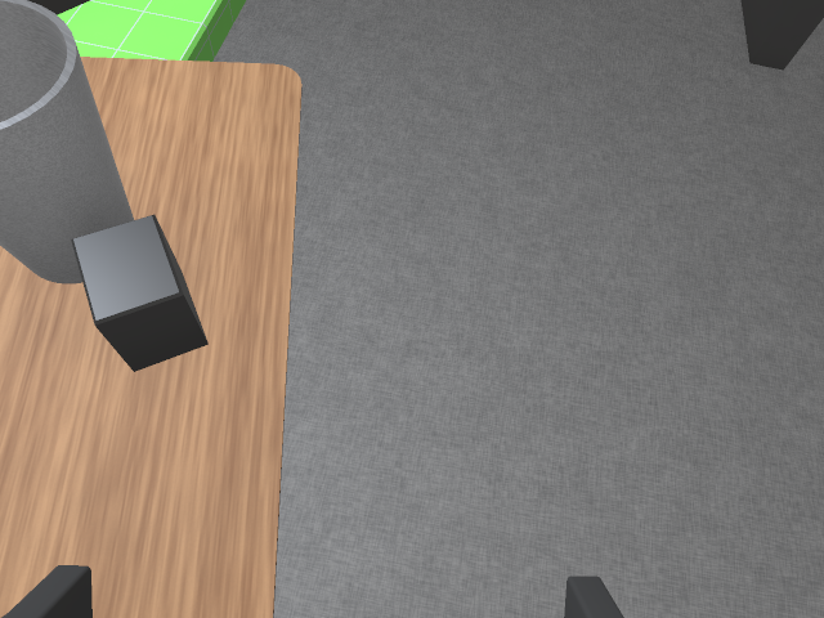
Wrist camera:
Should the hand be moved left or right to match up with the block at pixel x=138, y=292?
Should be left.

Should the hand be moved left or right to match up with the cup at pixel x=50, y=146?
Should be left.

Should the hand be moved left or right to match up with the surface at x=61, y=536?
Should be left.

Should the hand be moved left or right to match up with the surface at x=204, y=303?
Should be left.

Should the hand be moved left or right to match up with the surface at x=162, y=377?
Should be left.

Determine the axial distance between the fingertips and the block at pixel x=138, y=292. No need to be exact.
Something like 12 cm.

